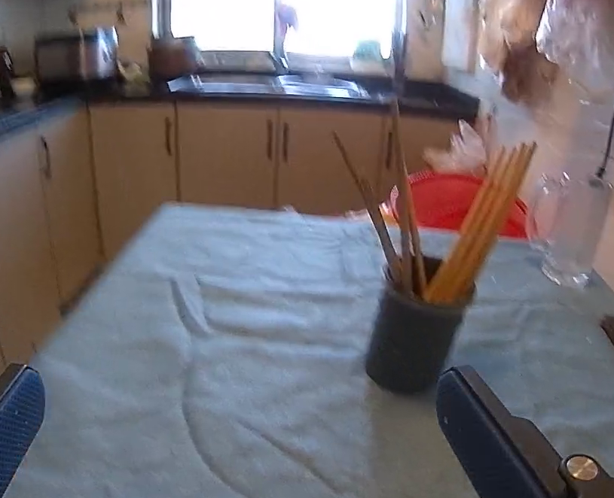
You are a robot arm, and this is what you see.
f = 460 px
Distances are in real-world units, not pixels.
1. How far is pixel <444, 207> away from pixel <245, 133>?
0.777 metres
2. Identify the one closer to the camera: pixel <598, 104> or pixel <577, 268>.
pixel <577, 268>
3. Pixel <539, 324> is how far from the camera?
0.500 metres
